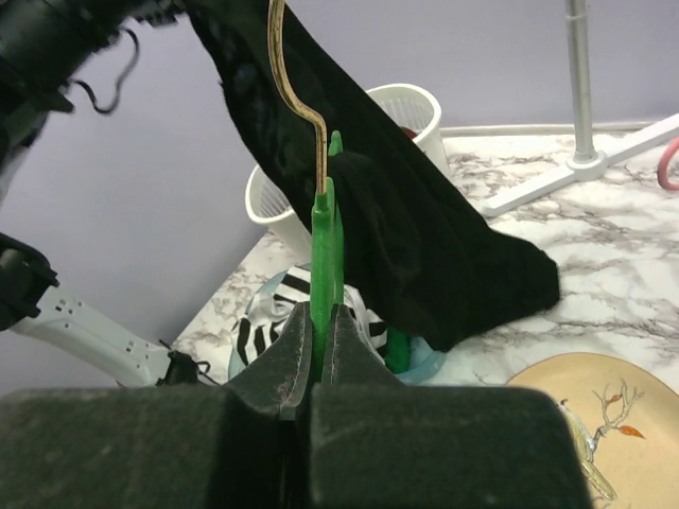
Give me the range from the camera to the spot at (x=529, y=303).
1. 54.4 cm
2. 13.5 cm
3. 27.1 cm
1
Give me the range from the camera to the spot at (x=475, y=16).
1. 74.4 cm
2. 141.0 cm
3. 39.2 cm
1
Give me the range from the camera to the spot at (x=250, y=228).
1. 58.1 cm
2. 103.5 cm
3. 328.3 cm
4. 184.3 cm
2
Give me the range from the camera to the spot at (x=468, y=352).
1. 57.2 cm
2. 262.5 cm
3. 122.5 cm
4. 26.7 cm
1
